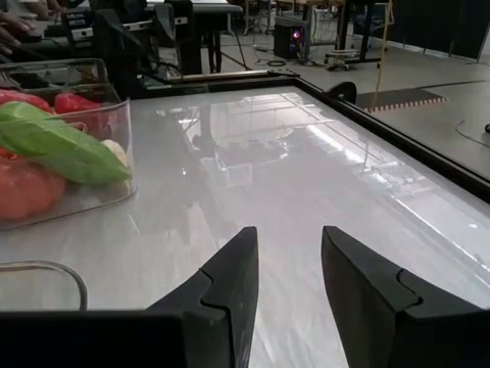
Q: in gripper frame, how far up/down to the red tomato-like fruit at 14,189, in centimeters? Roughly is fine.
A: Move 6 centimeters down.
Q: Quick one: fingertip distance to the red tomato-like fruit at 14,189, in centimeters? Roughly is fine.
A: I estimate 32 centimeters.
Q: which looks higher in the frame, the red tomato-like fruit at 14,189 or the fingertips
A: In the frame, the red tomato-like fruit at 14,189 appears higher than the fingertips.
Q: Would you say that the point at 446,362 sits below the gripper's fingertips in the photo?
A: Yes.
